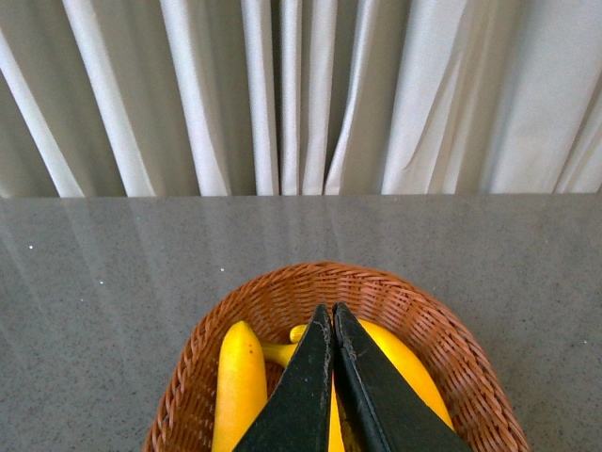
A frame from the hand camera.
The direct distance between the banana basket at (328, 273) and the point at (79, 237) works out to 0.402 metres.
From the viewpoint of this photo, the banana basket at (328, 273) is 0.378 metres away.
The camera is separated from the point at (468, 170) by 0.628 metres.
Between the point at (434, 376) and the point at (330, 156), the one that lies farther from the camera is the point at (330, 156).
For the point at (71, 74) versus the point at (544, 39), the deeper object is the point at (71, 74).
